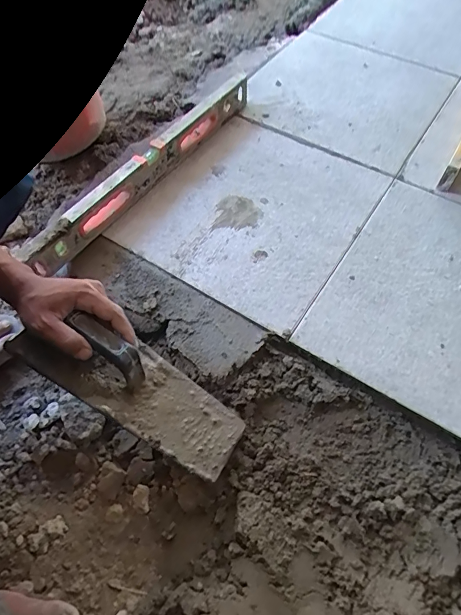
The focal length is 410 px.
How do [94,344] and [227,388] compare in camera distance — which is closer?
[94,344]

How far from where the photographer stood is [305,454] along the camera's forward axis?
0.534m

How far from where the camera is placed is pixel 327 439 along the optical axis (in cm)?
54.7

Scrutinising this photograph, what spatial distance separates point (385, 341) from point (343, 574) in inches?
11.51

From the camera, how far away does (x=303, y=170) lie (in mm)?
765

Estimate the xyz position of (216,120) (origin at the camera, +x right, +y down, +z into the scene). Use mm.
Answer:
(-28, -375, 827)

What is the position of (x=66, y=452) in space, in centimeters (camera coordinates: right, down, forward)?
(-22.2, 19.6, 55.7)

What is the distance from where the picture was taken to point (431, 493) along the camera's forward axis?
0.504 meters

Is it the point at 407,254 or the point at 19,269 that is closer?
the point at 19,269

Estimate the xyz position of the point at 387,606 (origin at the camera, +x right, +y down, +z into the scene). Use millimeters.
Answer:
(168, 320, 442)

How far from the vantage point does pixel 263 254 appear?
66.5 cm

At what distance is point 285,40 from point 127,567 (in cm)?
118.2

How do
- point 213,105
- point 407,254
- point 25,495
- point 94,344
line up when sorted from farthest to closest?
point 213,105, point 407,254, point 25,495, point 94,344

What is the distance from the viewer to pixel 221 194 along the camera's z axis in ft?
2.438

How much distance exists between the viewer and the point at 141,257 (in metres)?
0.662

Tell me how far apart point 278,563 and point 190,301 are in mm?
355

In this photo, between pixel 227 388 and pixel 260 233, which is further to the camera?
pixel 260 233

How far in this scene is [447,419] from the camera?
520 mm

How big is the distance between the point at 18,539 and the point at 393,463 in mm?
472

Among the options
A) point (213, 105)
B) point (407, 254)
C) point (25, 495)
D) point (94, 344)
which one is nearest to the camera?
point (94, 344)

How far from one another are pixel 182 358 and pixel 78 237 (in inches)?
10.09

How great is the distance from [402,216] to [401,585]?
549mm

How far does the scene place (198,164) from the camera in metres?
0.783
